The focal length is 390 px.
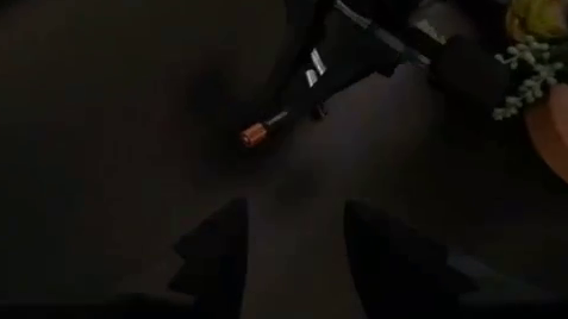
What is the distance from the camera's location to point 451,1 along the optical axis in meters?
0.476

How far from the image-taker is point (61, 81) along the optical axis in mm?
272

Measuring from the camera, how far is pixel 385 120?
0.375 metres

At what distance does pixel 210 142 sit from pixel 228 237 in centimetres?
23.0

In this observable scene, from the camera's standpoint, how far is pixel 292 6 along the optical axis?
228mm

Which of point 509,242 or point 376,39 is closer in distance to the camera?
point 376,39

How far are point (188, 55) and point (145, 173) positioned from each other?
109 mm

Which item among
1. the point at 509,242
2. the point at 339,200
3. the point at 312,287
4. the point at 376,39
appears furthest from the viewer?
the point at 509,242

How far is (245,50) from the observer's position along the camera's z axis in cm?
34.3

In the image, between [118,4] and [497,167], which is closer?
[118,4]

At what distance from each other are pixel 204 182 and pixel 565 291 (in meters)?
0.357

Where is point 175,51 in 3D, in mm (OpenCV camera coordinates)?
(-91, -91, 316)

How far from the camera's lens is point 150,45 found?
30.9cm

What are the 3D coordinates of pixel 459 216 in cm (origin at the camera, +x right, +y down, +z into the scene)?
(16.1, 5.2, 37.0)

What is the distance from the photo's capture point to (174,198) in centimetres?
27.7

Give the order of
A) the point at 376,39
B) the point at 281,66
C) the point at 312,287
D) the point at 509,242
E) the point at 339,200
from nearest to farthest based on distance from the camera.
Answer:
the point at 376,39 → the point at 281,66 → the point at 312,287 → the point at 339,200 → the point at 509,242

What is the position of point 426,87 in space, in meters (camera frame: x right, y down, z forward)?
(0.148, -0.076, 0.411)

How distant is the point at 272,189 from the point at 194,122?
82mm

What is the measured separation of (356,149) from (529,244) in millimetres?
198

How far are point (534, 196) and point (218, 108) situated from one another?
1.101 ft

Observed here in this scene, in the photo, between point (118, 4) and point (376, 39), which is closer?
point (376, 39)

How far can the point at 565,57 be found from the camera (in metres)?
0.381

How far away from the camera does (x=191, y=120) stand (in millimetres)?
301
